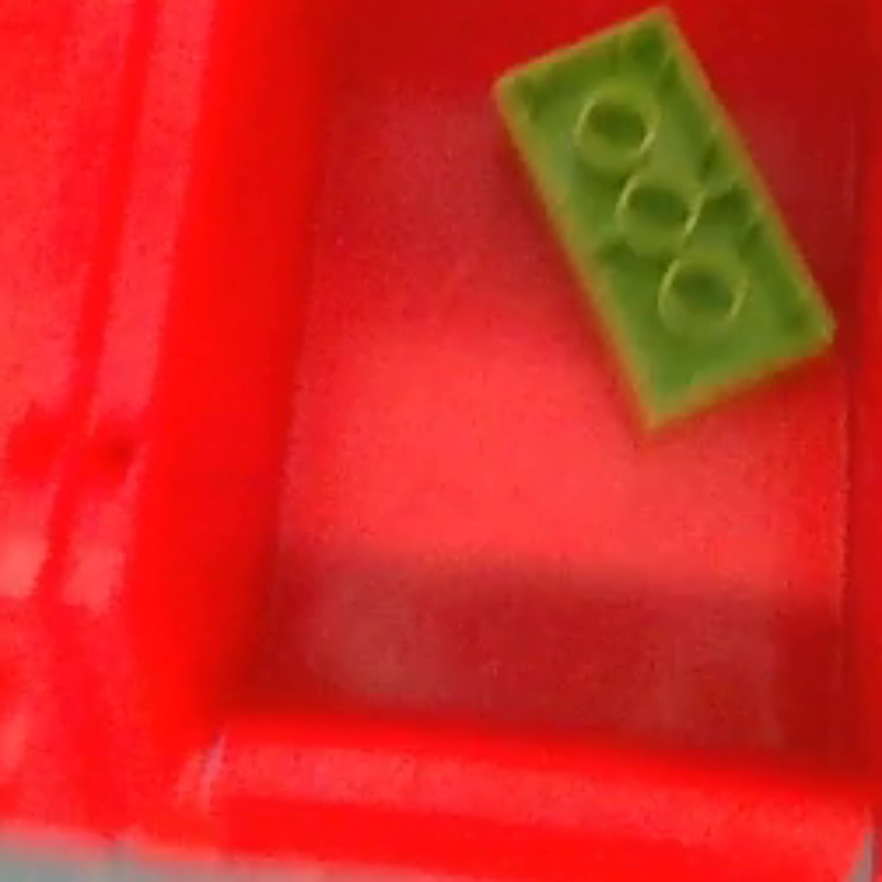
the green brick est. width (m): 0.034
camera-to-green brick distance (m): 0.225
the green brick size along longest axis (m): 0.065
